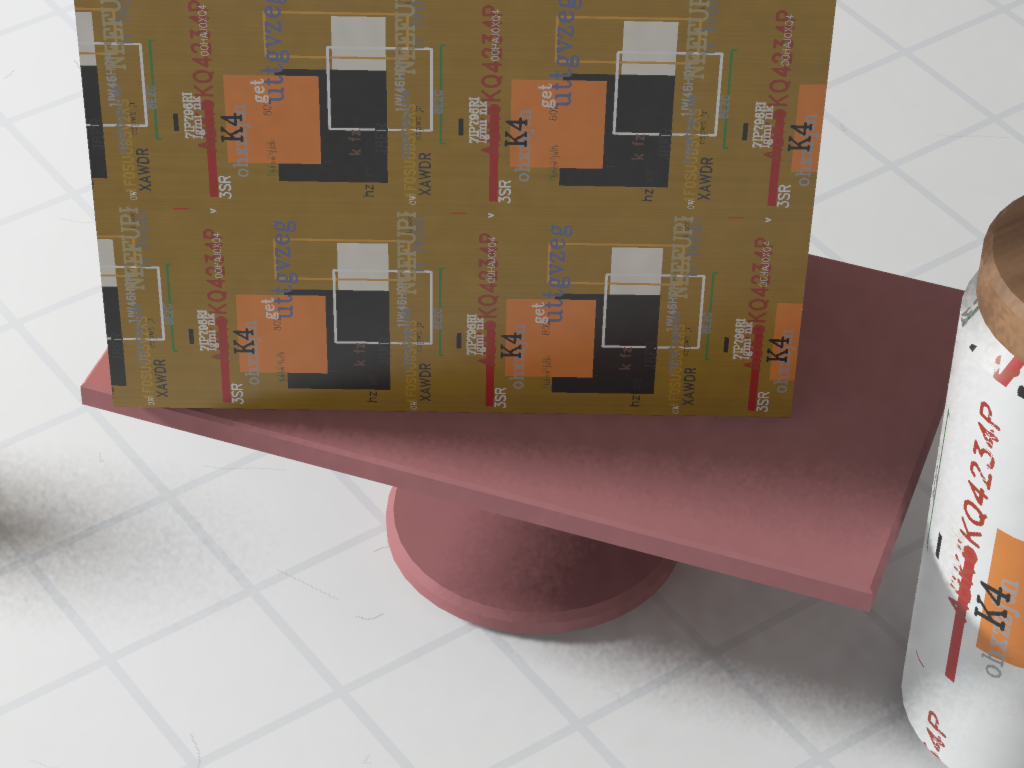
the depth at pixel column 296, row 113, in centimetres? From where the picture was taken, pixel column 296, row 113 is about 67.5 cm away.
Find the distance between pixel column 526, row 615 and pixel column 296, row 113. Measure in centimetres. A string stretched from pixel column 526, row 615 to pixel column 296, row 113 would measure 16.5 cm.
What's the camera's distance to pixel column 534, row 386, in centimetres? Measured from the camera, pixel column 534, row 386 is 73.1 cm away.
How far are pixel column 534, row 386 and pixel column 979, row 47 from each other, in centimetres? The segment joining pixel column 534, row 386 and pixel column 979, row 47 has a length of 30.7 cm.
Which is further off, pixel column 304, row 703 or pixel column 979, row 47? Comparing pixel column 979, row 47 and pixel column 304, row 703, the more distant object is pixel column 979, row 47.
How far from pixel column 646, row 211 is pixel column 304, row 703, in centimetres? The Euclidean distance from pixel column 304, row 703 to pixel column 646, row 211 measures 16.2 cm.
Pixel column 646, row 211 is it farther from camera than pixel column 50, row 518? Answer yes or no. no
